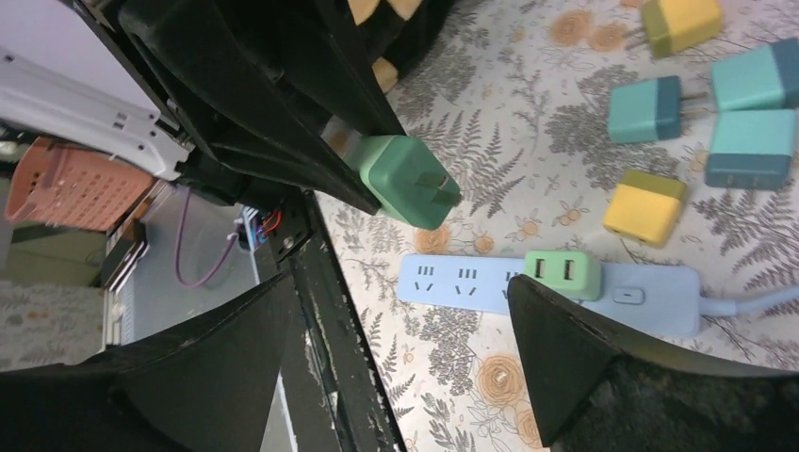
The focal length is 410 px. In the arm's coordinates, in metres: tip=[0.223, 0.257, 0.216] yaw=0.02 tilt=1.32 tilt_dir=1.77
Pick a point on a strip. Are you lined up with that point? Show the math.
Strip: pixel (471, 282)
Spot straight below the gripper: (564, 339)
Error right in the image: about -0.061 m
Error up in the image: about 0.047 m
Image right, in the arm's axes = (cos(yaw), sin(yaw)) = (cos(0.02), sin(0.02)) = (1.000, 0.020)
Image up, in the arm's axes = (-sin(yaw), cos(yaw)) = (-0.020, 1.000)
Move = error right * image right + error up * image up = -0.061 * (1.000, 0.020) + 0.047 * (-0.020, 1.000) = (-0.062, 0.046) m
New position = tip + move = (0.223, 0.257) + (-0.062, 0.046) = (0.161, 0.303) m
Distance to move = sqrt((-0.062)^2 + 0.046^2) = 0.077 m
Lined up (within 0.02 m)? 0.077 >= 0.02, so no
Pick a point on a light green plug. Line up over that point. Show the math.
Light green plug: pixel (562, 273)
Spot straight below the gripper: (564, 339)
Error right in the image: about 0.024 m
Error up in the image: about 0.030 m
Image right, in the arm's axes = (cos(yaw), sin(yaw)) = (cos(0.02), sin(0.02)) = (1.000, 0.020)
Image up, in the arm's axes = (-sin(yaw), cos(yaw)) = (-0.020, 1.000)
Move = error right * image right + error up * image up = 0.024 * (1.000, 0.020) + 0.030 * (-0.020, 1.000) = (0.023, 0.030) m
New position = tip + move = (0.223, 0.257) + (0.023, 0.030) = (0.246, 0.287) m
Distance to move = sqrt(0.023^2 + 0.030^2) = 0.038 m
Lined up to begin with (within 0.02 m)? 0.038 >= 0.02, so no
